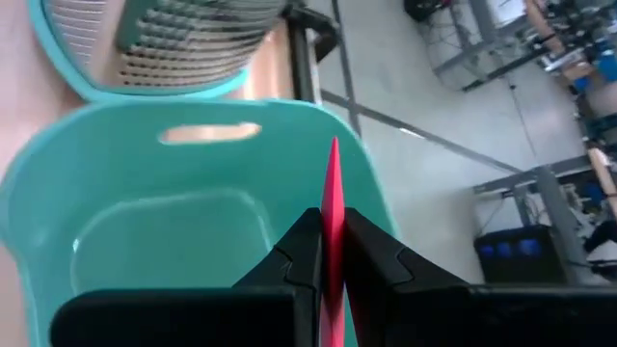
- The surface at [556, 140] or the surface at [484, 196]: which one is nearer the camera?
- It's the surface at [484, 196].
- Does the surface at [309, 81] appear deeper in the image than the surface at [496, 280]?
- nope
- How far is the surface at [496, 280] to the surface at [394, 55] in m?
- approx 1.84 metres
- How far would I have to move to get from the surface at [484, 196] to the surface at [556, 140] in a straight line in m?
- Somewhere around 2.40 metres.
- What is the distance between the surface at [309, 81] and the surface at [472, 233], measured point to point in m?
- 2.42 metres or so.
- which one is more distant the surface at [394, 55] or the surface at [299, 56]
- The surface at [394, 55] lies farther out.
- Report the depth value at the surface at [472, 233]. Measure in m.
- Maybe 2.36 metres.
